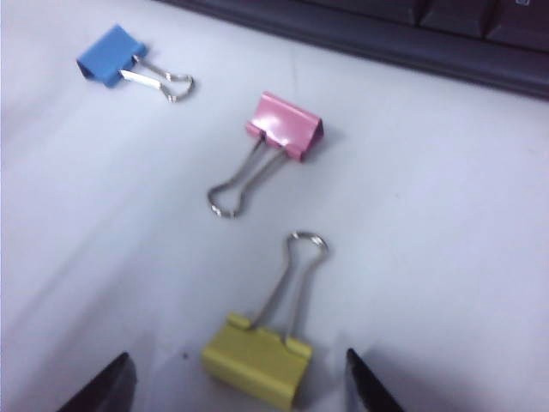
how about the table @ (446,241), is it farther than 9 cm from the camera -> Yep
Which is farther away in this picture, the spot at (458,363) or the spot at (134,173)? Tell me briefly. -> The spot at (134,173) is deeper.
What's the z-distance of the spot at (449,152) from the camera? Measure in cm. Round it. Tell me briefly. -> It's 14 cm away.
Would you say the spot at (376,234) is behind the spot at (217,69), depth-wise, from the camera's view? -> Nope
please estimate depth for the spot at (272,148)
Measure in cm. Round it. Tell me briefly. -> About 15 cm.
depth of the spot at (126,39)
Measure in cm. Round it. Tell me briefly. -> Close to 17 cm.
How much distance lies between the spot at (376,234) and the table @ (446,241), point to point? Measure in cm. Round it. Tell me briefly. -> Roughly 2 cm in a straight line.
